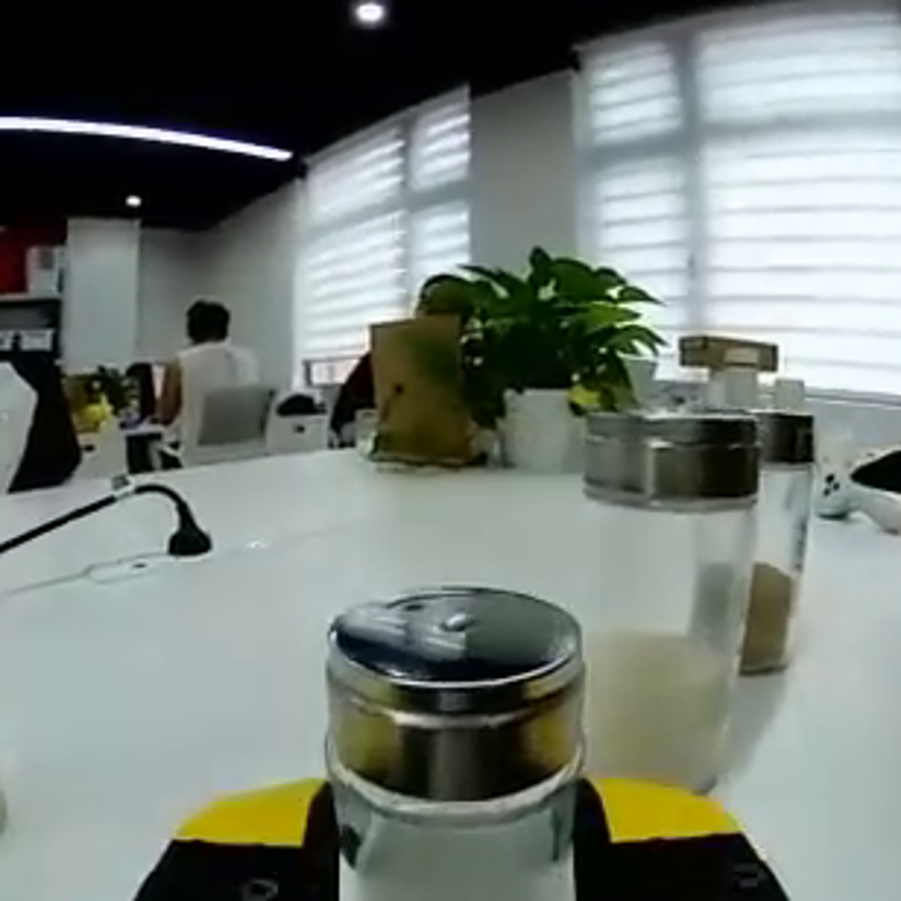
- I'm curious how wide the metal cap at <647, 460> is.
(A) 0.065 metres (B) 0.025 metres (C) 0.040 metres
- (B)
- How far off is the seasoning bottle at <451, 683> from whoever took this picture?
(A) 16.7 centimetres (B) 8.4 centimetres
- (B)
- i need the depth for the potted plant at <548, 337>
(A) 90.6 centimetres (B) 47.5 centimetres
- (A)
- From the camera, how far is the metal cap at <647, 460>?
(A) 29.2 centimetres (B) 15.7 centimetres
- (B)
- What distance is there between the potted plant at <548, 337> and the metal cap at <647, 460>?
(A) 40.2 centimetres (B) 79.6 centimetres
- (B)
